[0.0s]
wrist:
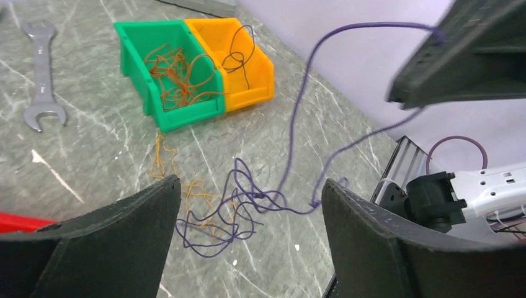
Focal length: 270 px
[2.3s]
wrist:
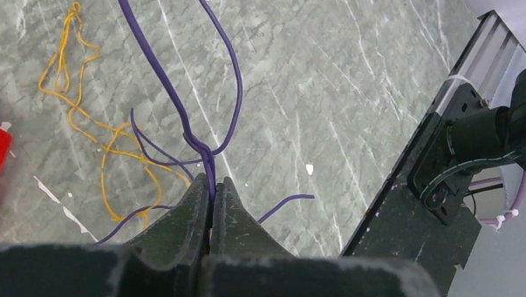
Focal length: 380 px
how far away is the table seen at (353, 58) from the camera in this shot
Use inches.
16.6
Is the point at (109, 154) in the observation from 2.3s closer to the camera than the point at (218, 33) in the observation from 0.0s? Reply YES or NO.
YES
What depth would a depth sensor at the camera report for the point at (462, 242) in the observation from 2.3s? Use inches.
16.9
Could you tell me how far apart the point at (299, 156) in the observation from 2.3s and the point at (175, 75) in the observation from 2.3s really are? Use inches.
5.2
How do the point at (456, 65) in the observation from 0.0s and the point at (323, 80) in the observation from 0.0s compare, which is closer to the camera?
point at (456, 65) in the observation from 0.0s
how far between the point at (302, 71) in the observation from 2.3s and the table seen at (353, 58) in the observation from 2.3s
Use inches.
3.1
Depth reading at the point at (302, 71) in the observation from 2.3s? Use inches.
14.9
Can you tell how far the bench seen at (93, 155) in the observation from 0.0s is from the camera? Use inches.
14.8
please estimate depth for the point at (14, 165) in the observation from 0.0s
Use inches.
13.0
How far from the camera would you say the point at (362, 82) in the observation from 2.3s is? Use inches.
16.5
